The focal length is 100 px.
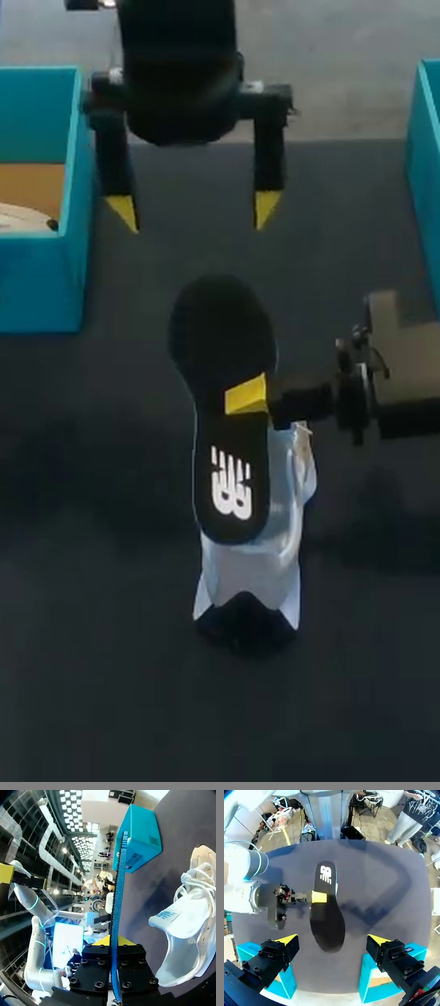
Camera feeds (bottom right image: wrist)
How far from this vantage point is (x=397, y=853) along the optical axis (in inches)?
18.16

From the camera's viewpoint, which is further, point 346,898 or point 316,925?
point 346,898

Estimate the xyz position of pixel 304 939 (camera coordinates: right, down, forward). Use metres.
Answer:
(-0.140, 0.209, 0.434)

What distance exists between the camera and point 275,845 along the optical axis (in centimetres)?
138.8

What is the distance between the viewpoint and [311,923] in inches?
9.06

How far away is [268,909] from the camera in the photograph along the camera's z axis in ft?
0.61

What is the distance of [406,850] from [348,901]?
0.58 m

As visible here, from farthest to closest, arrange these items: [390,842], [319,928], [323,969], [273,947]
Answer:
[390,842] > [323,969] > [319,928] > [273,947]

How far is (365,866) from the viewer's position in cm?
46.0

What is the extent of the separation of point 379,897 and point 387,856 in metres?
0.26

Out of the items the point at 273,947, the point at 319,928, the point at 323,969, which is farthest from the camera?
the point at 323,969

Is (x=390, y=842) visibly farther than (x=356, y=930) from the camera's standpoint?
Yes

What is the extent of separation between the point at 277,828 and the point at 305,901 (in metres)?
2.29

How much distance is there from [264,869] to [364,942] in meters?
0.56

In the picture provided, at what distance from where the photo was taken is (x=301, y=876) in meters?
0.47

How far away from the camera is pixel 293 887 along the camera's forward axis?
46.6cm

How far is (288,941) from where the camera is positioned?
8.0cm

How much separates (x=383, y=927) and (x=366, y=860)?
0.36 meters

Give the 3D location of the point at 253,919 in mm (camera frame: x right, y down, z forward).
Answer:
(-528, 138, 461)

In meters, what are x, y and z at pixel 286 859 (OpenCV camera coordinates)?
(-0.272, -0.231, 0.489)

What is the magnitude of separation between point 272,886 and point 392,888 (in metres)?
0.53

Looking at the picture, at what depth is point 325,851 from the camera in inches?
18.92

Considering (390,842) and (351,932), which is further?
(390,842)
